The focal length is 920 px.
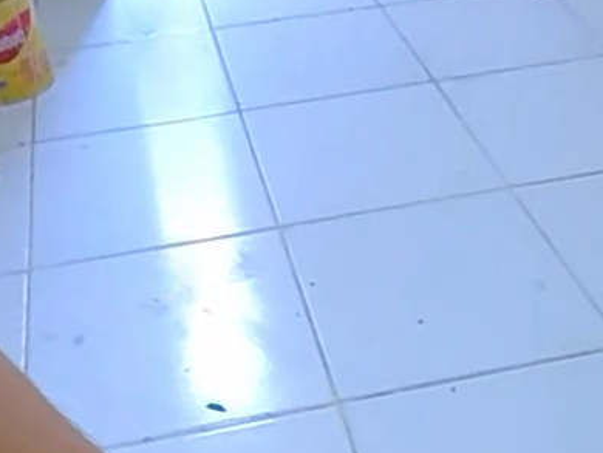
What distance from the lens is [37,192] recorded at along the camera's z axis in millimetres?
1327

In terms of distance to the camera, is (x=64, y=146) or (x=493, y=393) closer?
(x=493, y=393)

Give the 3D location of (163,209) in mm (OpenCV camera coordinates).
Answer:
(-190, -23, 1273)

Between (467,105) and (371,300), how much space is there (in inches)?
20.73

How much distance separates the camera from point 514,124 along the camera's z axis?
4.972ft

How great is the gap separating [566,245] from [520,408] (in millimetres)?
387

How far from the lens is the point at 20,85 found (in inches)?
56.63

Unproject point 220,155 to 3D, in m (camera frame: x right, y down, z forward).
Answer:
(-0.115, -0.100, 1.314)

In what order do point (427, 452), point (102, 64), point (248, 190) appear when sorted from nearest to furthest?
point (427, 452)
point (248, 190)
point (102, 64)

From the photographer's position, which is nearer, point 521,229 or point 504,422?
point 504,422

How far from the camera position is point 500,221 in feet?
3.71

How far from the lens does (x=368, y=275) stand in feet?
3.67

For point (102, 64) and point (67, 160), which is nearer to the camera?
point (67, 160)

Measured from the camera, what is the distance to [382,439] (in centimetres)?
84.9

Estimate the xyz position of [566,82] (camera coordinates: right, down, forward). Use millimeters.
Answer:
(414, -224, 1446)

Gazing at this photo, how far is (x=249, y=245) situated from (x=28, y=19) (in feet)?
1.88

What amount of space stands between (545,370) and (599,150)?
0.63 m

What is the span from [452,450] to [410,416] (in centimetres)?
5.1

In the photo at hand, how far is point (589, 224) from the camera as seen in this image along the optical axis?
119.3 centimetres

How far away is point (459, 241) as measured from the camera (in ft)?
3.66

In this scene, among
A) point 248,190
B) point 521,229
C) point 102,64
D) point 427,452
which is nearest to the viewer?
point 427,452

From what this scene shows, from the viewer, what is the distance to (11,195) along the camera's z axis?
51.99 inches

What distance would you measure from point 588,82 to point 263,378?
2.623 feet
